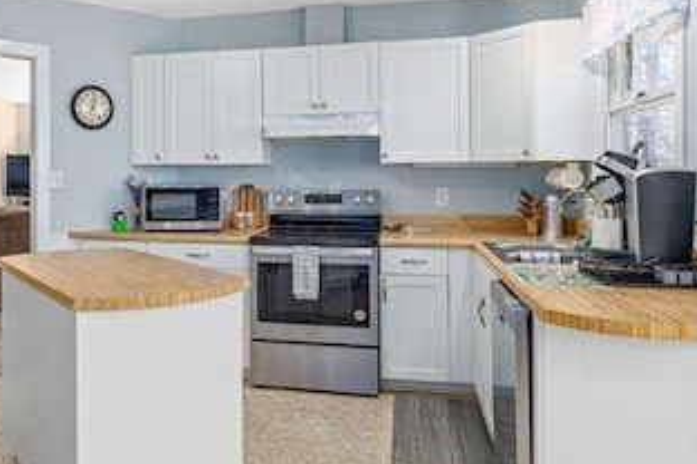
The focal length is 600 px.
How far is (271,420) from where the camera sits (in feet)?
10.2

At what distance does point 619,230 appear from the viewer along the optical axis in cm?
283

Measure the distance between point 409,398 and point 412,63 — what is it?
199cm

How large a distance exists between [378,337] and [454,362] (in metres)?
0.43

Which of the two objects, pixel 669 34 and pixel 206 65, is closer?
pixel 669 34

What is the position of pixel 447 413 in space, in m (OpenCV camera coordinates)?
(0.48, 0.94, 3.34)

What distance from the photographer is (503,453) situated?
2.49 m

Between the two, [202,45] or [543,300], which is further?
[202,45]

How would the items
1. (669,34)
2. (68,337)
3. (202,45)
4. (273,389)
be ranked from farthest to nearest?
(202,45) → (273,389) → (669,34) → (68,337)

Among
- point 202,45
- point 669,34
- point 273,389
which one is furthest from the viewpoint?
point 202,45

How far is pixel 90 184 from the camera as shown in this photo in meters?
3.87

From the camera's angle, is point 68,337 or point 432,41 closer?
point 68,337

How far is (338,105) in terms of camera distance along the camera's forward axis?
3.85m

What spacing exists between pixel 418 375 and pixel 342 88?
180cm

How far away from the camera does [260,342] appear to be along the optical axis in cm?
356

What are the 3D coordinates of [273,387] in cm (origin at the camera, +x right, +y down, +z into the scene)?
(-47, 91, 358)

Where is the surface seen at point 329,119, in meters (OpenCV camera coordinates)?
(-0.15, -0.73, 3.86)

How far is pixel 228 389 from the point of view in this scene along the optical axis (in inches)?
81.8

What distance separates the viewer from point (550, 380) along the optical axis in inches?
72.2

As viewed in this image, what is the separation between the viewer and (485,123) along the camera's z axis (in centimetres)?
371

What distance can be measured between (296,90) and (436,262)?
1416mm

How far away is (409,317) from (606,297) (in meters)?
1.69

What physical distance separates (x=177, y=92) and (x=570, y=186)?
2517 millimetres
